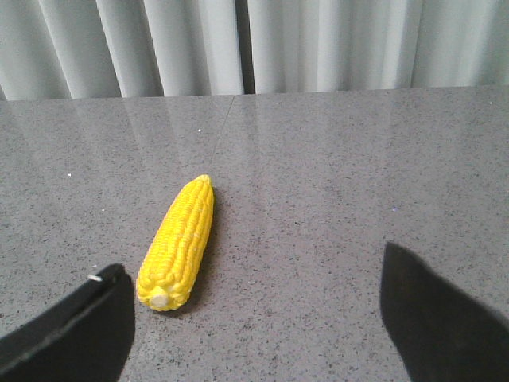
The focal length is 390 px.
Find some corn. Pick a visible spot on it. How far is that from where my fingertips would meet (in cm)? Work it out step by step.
Where the fingertips would meet: pixel (262, 289), depth ≈ 11.7 cm
Corn: pixel (169, 270), depth ≈ 31.9 cm
Ahead = object depth − fingertip depth = 31.9 − 11.7 = 20.2 cm
Right of the fingertips ≈ -7.0 cm
Down from the fingertips ≈ 4.0 cm
Straight-line distance = √(ahead² + right² + down²) = √(20.2² + (-7.0)² + 4.0²) = 21.7 cm
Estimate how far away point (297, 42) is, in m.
0.691
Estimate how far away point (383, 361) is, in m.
0.292
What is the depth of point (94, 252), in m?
0.409
